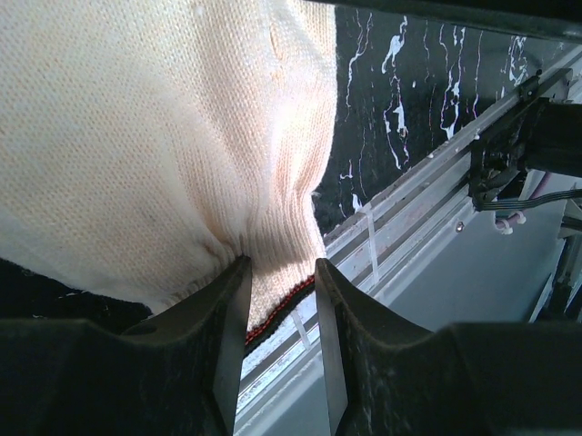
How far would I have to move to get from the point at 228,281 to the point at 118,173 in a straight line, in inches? 1.8 in
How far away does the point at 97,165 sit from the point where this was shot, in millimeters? 99 mm
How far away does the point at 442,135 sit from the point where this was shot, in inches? 9.7 in
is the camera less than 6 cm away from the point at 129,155 no
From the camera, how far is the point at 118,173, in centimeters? 10.3 cm
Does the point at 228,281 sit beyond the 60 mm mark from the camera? yes
